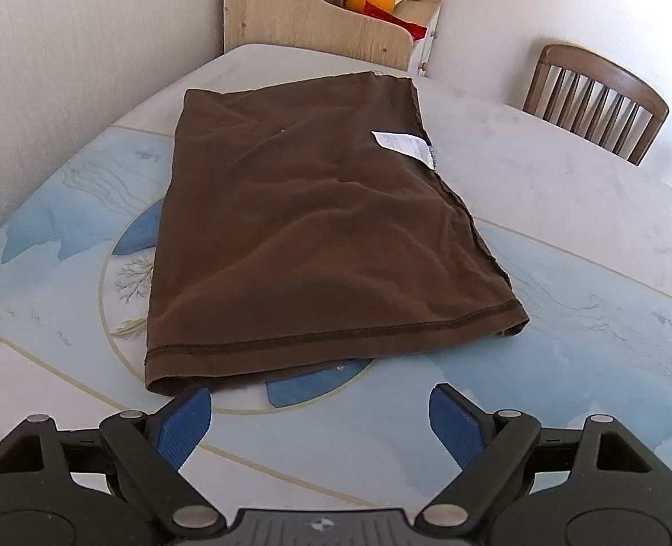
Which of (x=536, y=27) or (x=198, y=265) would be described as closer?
(x=198, y=265)

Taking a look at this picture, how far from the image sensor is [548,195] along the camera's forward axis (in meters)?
0.473

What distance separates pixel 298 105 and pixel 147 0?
312 mm

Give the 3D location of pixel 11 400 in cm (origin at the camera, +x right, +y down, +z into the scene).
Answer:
(-24.8, 9.5, 24.7)

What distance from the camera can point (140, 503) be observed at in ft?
0.212

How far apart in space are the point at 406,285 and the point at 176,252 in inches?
7.32

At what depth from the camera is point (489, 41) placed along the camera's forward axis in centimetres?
104.4

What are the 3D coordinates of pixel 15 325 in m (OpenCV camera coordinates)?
(-0.270, 0.041, 0.285)

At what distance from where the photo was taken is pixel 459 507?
6.1 centimetres

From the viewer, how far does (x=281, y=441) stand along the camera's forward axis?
26.6cm

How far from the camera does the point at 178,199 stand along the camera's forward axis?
0.367 meters

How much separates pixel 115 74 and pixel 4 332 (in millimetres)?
394

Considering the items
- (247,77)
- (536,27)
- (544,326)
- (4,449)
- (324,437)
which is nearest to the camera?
(4,449)

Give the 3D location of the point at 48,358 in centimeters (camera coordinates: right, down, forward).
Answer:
(-22.4, 6.4, 27.4)

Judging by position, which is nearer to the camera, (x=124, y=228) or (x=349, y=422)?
(x=349, y=422)

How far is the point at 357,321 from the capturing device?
300 millimetres

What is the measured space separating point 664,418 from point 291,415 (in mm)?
340

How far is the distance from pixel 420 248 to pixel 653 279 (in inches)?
12.73

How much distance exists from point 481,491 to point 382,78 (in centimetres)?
50.3

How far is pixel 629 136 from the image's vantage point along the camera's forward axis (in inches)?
40.35

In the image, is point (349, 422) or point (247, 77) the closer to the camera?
point (349, 422)

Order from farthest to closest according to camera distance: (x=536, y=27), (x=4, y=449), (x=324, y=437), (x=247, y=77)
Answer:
(x=536, y=27) → (x=247, y=77) → (x=324, y=437) → (x=4, y=449)

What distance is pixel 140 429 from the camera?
0.298 feet
